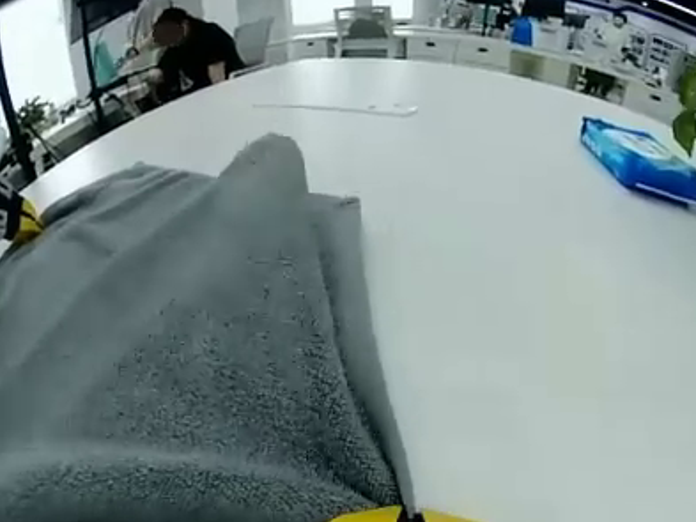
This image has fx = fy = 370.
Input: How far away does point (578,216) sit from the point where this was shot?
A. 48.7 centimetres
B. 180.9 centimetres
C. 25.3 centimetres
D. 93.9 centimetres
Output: C
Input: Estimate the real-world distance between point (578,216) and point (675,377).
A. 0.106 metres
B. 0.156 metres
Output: B
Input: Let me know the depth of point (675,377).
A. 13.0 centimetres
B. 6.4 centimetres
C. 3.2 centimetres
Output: A
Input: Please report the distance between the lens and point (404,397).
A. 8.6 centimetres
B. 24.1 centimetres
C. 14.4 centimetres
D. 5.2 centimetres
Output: C
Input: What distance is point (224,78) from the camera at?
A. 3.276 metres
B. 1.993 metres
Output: B
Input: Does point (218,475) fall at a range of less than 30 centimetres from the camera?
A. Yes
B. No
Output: A
